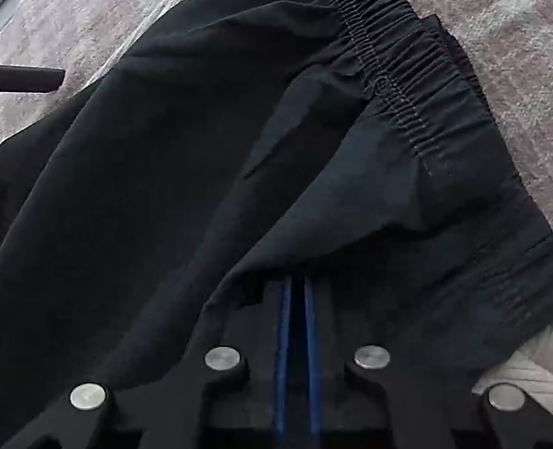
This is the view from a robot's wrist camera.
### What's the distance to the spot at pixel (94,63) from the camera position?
That's 228 millimetres.

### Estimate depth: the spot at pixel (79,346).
Depth: 150 millimetres.

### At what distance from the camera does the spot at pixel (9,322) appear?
About 145 millimetres.

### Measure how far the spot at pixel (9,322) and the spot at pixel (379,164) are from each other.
Estimated: 148 millimetres.

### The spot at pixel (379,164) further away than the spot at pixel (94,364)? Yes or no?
No.

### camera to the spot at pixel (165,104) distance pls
Somewhere near 146 millimetres.

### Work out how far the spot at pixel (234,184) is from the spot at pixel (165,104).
Approximately 38 millimetres.

